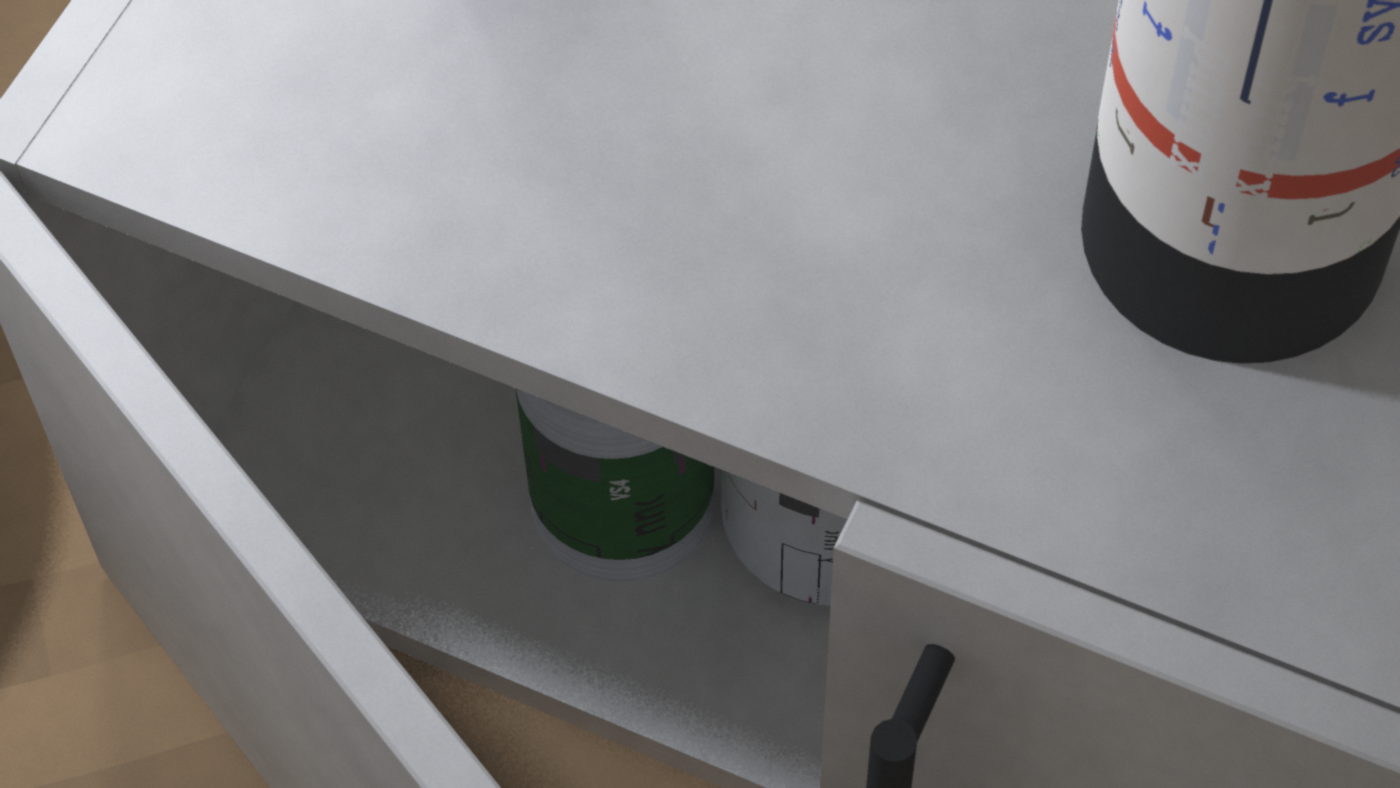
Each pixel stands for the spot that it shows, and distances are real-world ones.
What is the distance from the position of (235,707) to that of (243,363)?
13.7 cm

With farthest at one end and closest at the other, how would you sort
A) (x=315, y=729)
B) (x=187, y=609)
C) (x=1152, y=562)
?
(x=187, y=609)
(x=315, y=729)
(x=1152, y=562)

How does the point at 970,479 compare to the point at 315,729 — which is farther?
the point at 315,729

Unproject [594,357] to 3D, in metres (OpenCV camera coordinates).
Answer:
(-0.026, -0.009, 0.710)

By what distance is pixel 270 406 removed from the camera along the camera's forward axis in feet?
3.06

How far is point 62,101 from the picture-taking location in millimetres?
752

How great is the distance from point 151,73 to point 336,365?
20.1 cm

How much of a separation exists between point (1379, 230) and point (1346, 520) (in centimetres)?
6.9

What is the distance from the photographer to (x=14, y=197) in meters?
0.74

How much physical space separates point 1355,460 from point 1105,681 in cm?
8.1

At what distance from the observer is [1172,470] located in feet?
2.27

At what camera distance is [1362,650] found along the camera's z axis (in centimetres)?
66.7

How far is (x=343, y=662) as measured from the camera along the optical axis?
669mm

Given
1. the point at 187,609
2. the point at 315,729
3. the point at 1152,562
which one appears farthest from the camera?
the point at 187,609

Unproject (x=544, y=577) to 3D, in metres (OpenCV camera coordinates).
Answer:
(-0.048, 0.057, 0.901)

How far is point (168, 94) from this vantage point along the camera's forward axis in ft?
2.47

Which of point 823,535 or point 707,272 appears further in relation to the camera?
point 823,535

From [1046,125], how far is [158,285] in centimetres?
27.1

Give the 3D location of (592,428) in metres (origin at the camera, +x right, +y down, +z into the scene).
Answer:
(-0.030, 0.010, 0.821)

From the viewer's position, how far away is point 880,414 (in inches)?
27.59

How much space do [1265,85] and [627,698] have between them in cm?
34.0

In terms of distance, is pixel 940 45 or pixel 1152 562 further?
pixel 940 45

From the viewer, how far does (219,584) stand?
0.73m
